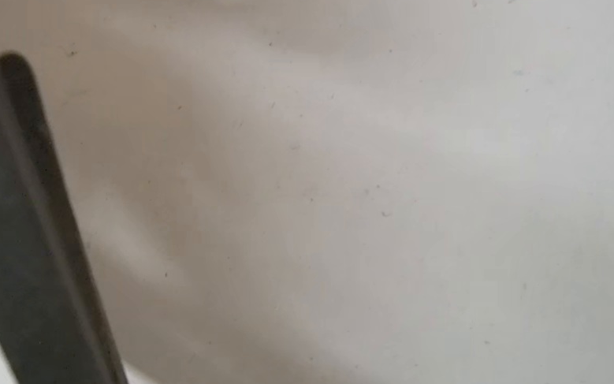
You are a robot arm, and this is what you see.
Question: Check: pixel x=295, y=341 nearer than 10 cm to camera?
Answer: no

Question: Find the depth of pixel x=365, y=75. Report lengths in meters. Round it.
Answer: 0.23 m

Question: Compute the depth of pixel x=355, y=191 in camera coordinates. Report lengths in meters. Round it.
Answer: 0.21 m

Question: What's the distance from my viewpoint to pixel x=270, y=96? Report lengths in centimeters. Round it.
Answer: 21 cm

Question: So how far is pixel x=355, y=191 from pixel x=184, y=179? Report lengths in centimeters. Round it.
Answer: 6 cm

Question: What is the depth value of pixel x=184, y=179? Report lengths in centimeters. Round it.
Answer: 19 cm

